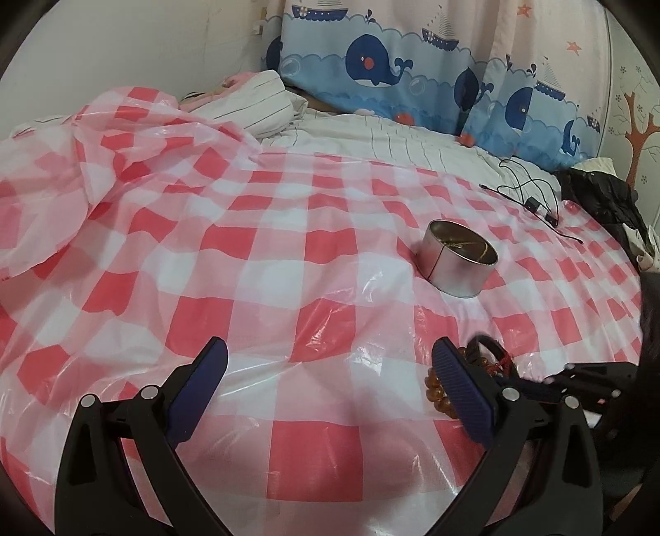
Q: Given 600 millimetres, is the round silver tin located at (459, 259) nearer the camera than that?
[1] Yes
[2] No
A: 1
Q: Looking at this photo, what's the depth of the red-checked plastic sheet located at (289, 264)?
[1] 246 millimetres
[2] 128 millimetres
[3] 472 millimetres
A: 1
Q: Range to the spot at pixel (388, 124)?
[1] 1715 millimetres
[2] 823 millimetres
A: 2
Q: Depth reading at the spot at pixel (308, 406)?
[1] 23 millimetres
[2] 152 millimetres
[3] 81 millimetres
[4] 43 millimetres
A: 2
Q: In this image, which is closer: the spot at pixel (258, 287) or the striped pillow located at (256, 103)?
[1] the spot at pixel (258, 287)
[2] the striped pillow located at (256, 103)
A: 1
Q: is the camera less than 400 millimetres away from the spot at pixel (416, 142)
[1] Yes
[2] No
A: 2
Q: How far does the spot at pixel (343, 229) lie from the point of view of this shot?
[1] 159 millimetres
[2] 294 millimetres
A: 2
